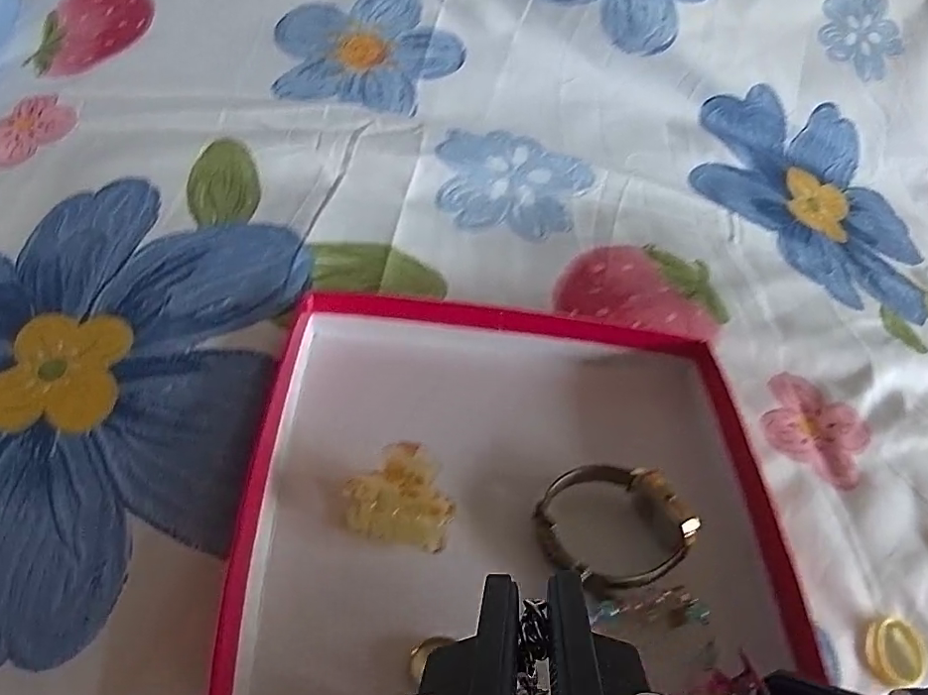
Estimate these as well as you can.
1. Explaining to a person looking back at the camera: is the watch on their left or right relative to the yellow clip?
left
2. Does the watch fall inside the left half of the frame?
no
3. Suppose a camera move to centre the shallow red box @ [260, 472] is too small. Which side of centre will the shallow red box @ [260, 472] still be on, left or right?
left
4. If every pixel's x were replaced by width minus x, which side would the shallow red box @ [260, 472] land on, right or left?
right
